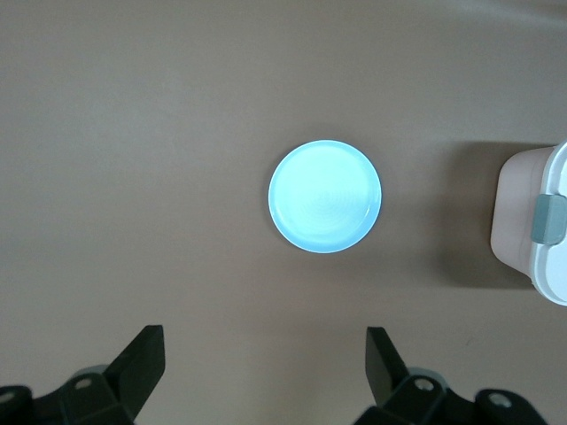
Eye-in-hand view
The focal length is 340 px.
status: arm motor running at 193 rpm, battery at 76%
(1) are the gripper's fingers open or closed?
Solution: they're open
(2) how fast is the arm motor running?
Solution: 193 rpm
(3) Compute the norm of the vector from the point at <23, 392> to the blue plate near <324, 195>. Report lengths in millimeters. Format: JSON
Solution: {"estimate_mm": 505}
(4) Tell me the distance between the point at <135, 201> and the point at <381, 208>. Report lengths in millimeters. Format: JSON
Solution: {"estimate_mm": 416}
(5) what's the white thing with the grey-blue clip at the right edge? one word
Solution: container
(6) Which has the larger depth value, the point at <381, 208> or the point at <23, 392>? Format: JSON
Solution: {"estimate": "point at <381, 208>"}
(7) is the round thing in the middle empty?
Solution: yes, there's nothing on it.
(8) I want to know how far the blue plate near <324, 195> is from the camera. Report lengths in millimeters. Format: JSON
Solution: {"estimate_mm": 576}
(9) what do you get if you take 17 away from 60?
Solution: it's 43
